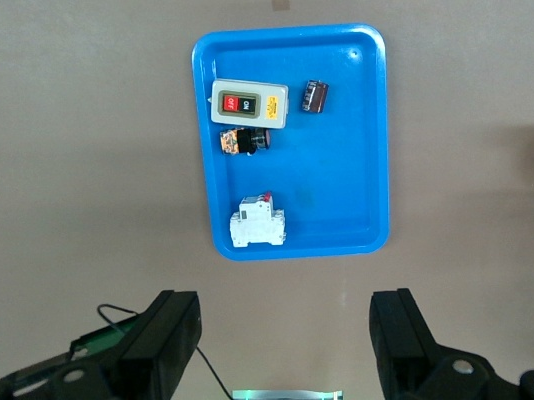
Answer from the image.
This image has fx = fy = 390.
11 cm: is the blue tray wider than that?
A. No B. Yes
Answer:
B
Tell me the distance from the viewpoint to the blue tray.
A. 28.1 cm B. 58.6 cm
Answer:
B
